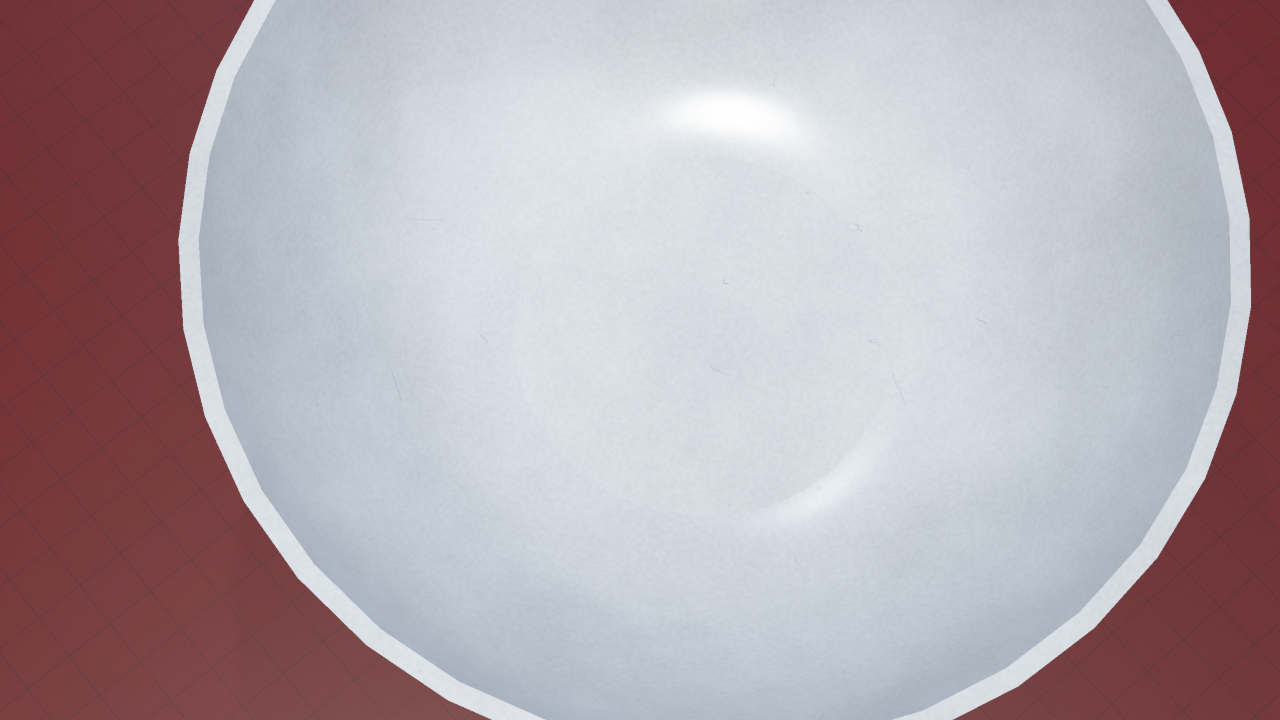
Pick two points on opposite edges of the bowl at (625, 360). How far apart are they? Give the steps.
Real span ≈ 15.4 cm
Endpoints: (191, 360), (1241, 360)
Span in pixels = 1241 - 191 = 1050 px
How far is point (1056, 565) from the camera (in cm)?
33.3
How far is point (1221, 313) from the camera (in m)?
0.328
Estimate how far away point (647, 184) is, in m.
0.385
